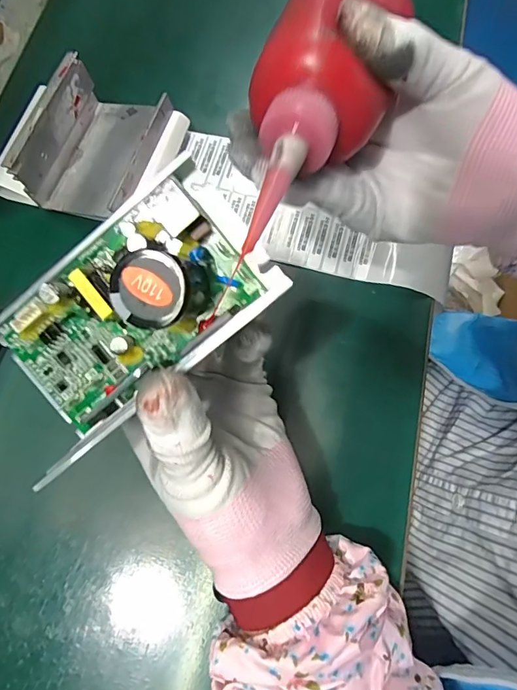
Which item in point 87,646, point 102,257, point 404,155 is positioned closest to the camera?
point 102,257

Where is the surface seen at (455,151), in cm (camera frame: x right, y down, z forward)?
(9.3, -9.1, 21.0)

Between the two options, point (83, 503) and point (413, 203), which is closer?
point (413, 203)

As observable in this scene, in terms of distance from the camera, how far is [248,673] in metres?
0.201

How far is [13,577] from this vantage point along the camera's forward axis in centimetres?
28.1

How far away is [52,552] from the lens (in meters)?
0.284

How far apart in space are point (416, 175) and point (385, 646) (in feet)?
0.758

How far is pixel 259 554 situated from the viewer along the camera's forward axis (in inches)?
8.13

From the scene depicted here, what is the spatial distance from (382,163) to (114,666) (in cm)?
31.8

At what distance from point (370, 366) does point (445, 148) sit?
0.487 feet

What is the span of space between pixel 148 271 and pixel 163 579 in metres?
0.210

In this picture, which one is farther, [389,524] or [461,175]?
[389,524]

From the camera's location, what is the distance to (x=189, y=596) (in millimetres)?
274

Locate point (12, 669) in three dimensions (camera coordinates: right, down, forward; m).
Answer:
(-0.144, 0.190, 0.263)

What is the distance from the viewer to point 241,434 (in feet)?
0.758

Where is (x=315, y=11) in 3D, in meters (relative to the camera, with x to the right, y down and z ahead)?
(0.023, -0.135, 0.179)

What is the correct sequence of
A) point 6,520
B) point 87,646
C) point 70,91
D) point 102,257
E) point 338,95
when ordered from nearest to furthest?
point 338,95 < point 102,257 < point 87,646 < point 6,520 < point 70,91

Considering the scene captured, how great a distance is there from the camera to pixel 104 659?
26.5 cm

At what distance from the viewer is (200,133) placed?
379 millimetres

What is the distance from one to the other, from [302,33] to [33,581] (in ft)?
1.085

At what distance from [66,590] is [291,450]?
0.555ft

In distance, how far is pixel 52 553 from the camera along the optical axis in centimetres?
28.4
